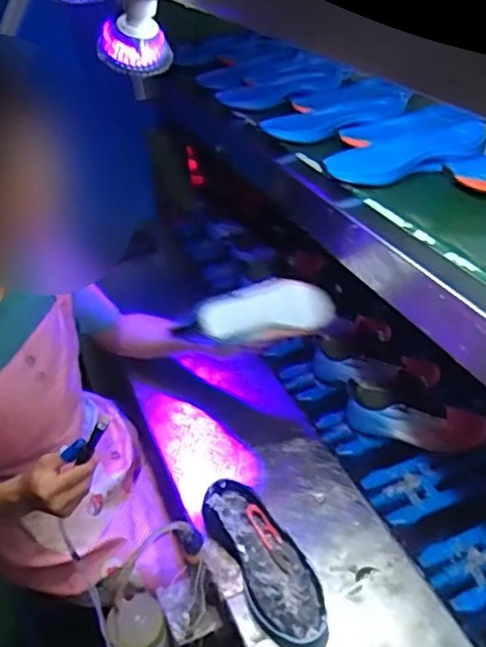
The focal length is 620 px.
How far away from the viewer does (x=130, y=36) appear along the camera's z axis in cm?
74.1

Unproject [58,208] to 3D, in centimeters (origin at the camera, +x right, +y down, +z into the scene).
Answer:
(-47.8, -29.7, 158.6)

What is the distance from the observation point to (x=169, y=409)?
112.2 centimetres

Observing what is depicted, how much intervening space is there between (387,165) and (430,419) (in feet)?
1.39

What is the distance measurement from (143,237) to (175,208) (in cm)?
23.2

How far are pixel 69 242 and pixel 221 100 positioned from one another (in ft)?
1.97

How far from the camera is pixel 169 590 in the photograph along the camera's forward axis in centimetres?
89.0

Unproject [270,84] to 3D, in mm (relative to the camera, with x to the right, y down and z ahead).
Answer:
(57, -500, 1284)

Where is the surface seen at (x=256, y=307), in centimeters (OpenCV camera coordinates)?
(1.9, -2.4, 90.7)

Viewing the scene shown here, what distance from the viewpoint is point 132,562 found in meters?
1.07

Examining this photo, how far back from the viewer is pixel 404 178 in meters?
0.86

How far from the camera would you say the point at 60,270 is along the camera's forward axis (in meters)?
1.52

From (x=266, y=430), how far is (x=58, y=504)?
360 millimetres

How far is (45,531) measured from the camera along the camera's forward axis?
3.425 ft

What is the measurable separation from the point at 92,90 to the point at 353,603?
130.0cm

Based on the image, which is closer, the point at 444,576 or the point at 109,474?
the point at 444,576

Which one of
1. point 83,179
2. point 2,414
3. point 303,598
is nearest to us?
point 303,598

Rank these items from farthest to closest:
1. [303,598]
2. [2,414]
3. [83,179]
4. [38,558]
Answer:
1. [83,179]
2. [38,558]
3. [2,414]
4. [303,598]

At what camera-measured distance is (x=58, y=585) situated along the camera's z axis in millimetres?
1062

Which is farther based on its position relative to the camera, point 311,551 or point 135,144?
point 135,144

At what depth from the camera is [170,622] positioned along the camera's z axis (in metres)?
0.84

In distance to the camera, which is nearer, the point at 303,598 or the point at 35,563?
the point at 303,598

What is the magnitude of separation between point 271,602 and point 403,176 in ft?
1.93
